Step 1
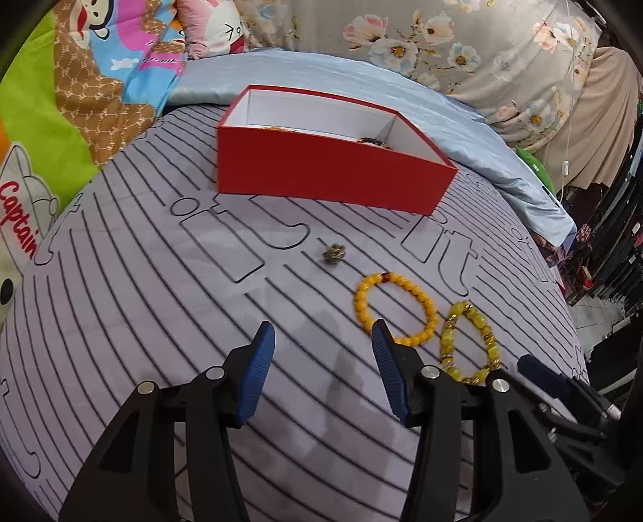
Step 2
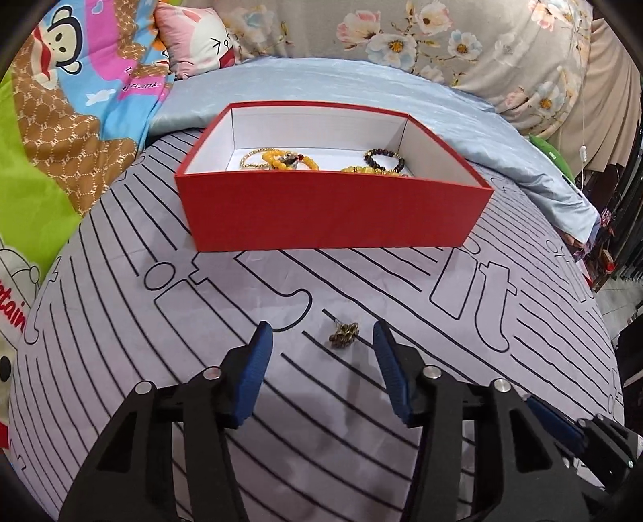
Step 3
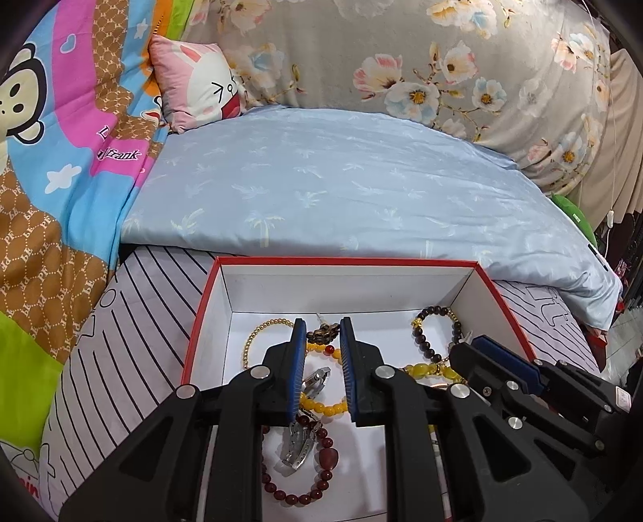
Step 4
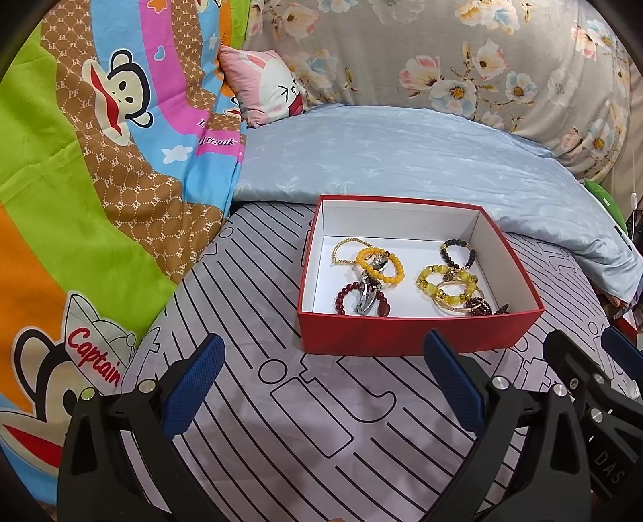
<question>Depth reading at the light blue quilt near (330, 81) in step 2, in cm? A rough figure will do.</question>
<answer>approx. 51 cm</answer>
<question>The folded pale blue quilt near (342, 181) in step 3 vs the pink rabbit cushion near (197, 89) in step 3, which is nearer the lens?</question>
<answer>the folded pale blue quilt</answer>
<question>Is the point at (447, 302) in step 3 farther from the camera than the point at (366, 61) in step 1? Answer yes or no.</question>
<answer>no</answer>
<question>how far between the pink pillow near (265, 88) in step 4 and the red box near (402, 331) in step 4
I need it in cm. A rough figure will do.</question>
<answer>approx. 87 cm</answer>
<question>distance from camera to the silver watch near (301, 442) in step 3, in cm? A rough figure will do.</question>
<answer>approx. 12 cm</answer>
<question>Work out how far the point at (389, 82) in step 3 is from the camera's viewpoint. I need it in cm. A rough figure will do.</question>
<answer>approx. 73 cm</answer>
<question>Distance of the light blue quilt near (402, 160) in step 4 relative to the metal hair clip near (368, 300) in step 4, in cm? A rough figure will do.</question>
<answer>approx. 36 cm</answer>
